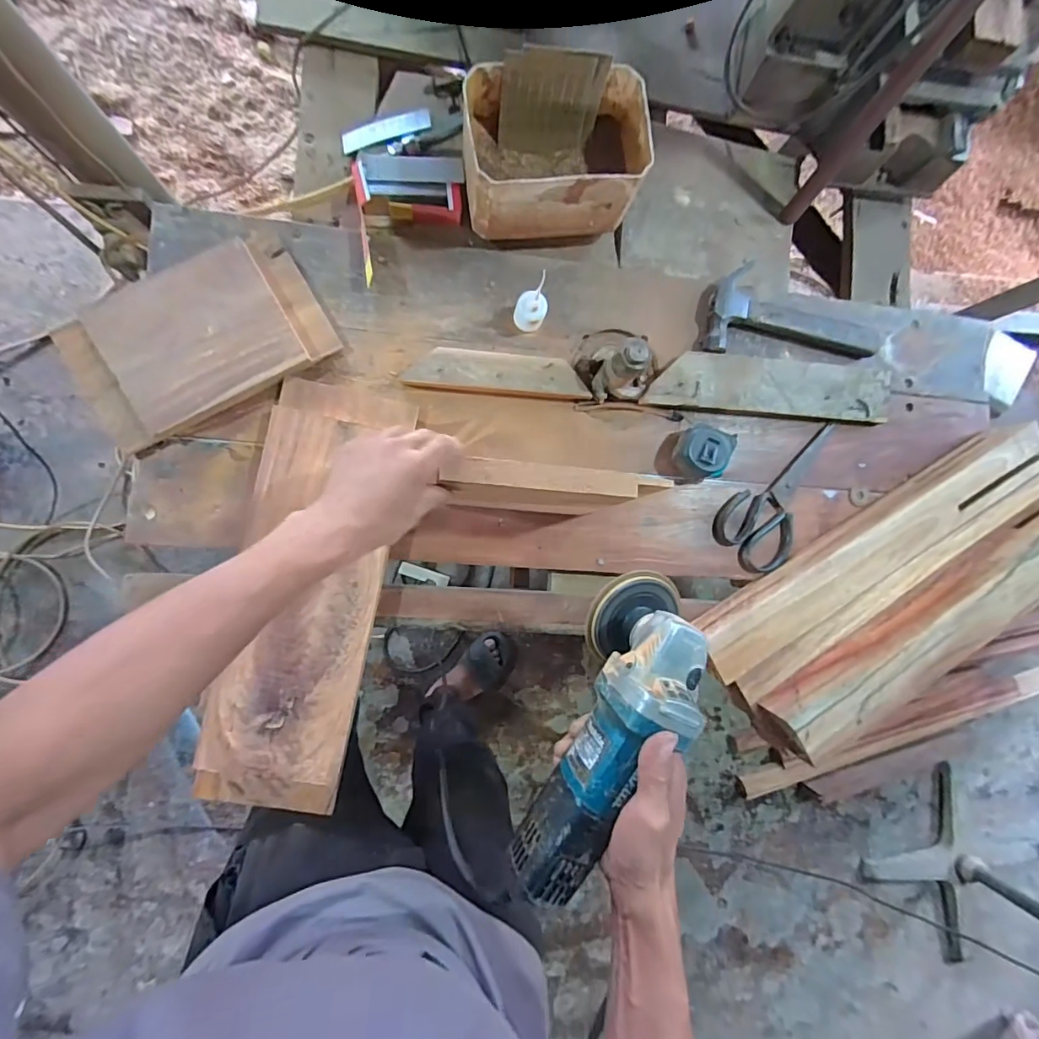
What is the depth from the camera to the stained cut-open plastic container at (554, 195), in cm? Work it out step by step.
Opposite edges: (462, 151), (654, 151)
Actual span across the line of sight ≈ 22.0 cm
Apparent span = 654 - 462 = 192 px
Focal length ≈ 500 px
Distance from the camera = focal length · actual span / apparent span = 500 · 22.0 / 192 = 57.3 cm
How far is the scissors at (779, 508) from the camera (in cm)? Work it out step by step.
Opposite edges: (714, 541), (834, 425)
Actual span across the line of sight ≈ 22.1 cm
Apparent span = √((834 - 714)² + (541 - 425)²) = 167 px
Distance from the camera = focal length · actual span / apparent span = 500 · 22.1 / 167 = 66.2 cm
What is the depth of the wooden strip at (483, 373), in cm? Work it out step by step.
Opposite edges: (402, 374), (590, 393)
Actual span across the line of sight ≈ 22.9 cm
Apparent span = √((590 - 402)² + (393 - 374)²) = 189 px
Distance from the camera = focal length · actual span / apparent span = 500 · 22.9 / 189 = 60.6 cm
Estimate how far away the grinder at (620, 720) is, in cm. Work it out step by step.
Opposite edges: (666, 580), (550, 905)
Actual span across the line of sight ≈ 27.2 cm
Apparent span = √((666 - 550)² + (905 - 580)²) = 345 px
Distance from the camera = focal length · actual span / apparent span = 500 · 27.2 / 345 = 39.4 cm
